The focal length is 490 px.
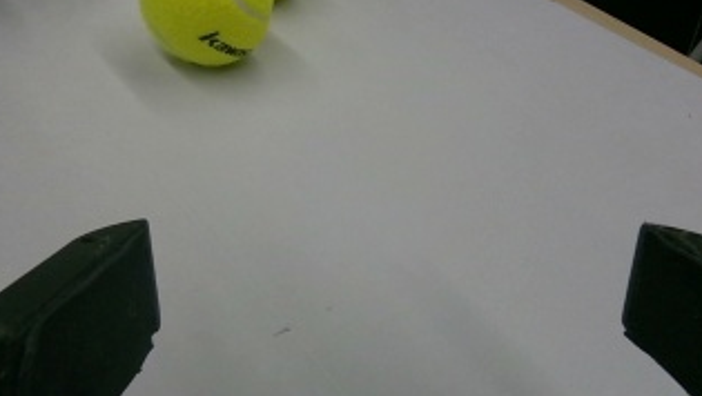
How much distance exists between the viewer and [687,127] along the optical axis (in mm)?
321

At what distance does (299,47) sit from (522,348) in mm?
212

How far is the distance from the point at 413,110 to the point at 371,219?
0.090 meters

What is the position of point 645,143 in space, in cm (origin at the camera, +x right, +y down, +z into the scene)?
(18.2, -3.4, 29.9)

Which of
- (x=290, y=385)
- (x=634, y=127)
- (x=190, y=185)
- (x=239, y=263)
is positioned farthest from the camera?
(x=634, y=127)

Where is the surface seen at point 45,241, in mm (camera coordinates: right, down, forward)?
(-113, 16, 177)

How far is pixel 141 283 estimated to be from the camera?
8.2cm

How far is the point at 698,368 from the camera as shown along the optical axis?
75 millimetres

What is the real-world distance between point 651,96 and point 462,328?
26.1cm

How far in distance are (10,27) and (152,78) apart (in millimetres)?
86

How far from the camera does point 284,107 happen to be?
25.6 cm

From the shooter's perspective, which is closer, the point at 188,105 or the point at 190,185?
the point at 190,185

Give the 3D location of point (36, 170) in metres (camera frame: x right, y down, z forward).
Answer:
(-0.130, -0.011, 0.198)

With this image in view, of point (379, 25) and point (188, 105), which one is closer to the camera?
point (188, 105)

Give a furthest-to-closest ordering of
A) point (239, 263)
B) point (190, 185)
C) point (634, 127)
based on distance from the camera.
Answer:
point (634, 127)
point (190, 185)
point (239, 263)

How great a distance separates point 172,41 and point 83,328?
0.203m

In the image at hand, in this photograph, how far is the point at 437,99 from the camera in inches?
11.36

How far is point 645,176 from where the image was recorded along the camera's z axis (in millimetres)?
275

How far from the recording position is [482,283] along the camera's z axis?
0.201 metres

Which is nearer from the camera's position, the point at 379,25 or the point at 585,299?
the point at 585,299

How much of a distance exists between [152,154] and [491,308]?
160mm

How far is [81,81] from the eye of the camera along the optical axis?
9.50 inches

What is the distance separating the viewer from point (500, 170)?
0.834 feet
